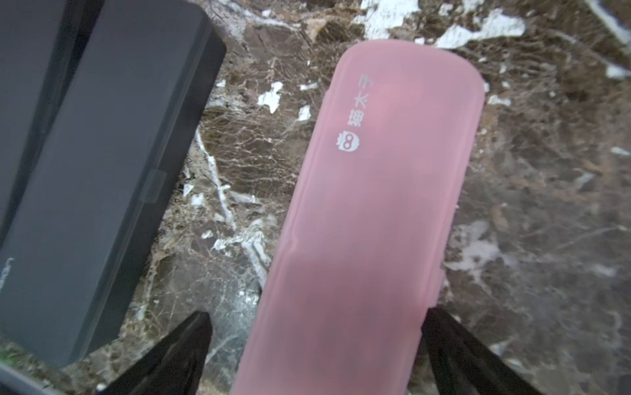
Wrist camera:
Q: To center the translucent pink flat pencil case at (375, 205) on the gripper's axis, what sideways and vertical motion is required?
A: right: 2.5 cm and up: 3.8 cm
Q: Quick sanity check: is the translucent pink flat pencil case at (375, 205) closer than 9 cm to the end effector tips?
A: yes
